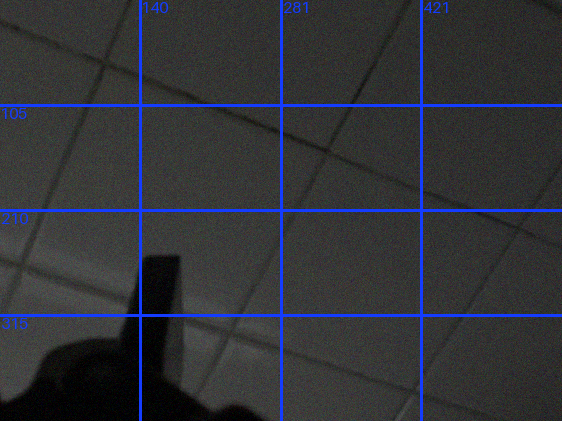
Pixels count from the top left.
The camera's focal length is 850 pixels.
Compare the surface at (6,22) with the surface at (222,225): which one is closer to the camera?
the surface at (6,22)
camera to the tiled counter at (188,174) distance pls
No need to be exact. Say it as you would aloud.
sixteen inches
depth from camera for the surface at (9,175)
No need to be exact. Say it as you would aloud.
fifteen inches
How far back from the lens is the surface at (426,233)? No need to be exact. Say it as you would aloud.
seventeen inches
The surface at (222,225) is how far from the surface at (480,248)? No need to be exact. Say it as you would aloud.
five inches
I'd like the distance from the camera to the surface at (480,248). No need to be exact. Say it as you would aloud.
seventeen inches
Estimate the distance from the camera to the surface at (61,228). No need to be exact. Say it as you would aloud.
sixteen inches
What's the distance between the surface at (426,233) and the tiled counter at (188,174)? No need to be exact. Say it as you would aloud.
five inches
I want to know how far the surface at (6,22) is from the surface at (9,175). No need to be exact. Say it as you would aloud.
three inches
